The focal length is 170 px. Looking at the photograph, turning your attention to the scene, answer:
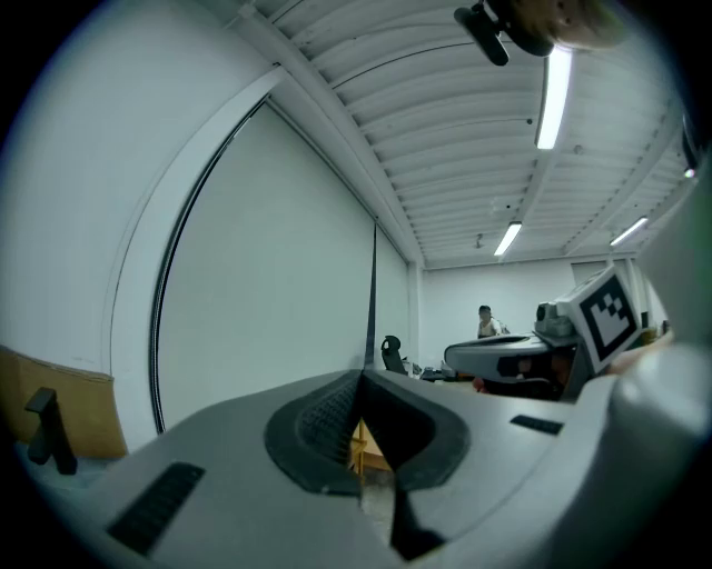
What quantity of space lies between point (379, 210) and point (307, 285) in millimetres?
1649

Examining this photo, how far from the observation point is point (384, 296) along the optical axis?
7.860ft

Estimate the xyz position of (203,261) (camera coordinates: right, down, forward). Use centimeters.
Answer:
(-62.6, -9.5, 53.3)

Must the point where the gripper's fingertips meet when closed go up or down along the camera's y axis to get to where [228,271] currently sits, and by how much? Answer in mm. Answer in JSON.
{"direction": "up", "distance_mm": 113}

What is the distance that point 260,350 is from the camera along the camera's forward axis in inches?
29.18

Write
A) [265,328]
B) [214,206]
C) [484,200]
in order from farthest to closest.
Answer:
[484,200] → [265,328] → [214,206]

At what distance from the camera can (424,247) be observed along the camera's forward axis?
403.5 centimetres

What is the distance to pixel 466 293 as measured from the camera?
166.78 inches

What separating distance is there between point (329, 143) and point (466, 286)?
4.699 metres

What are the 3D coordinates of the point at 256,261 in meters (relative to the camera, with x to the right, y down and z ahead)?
(-0.514, -0.119, 0.769)

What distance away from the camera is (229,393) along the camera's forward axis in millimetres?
548

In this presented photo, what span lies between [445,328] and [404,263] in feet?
6.894

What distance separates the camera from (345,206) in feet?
5.379

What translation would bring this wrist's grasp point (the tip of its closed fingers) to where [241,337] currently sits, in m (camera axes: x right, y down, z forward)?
(-0.540, 0.185, 0.552)

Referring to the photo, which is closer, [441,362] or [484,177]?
[484,177]

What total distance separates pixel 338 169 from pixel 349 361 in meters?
1.903

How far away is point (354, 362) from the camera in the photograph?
1.592m

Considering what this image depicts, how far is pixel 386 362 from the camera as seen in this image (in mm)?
1441

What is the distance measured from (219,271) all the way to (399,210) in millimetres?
2611

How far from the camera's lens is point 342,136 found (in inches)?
47.50

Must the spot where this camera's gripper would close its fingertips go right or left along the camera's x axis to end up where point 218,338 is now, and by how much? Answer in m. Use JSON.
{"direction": "left", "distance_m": 0.587}

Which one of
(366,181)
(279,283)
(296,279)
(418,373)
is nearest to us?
(279,283)

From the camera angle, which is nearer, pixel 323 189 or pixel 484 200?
pixel 323 189

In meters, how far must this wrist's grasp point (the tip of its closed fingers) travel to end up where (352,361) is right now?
1.607

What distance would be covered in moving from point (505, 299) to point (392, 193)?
4163mm

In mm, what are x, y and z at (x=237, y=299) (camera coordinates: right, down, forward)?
(-546, 65, 665)
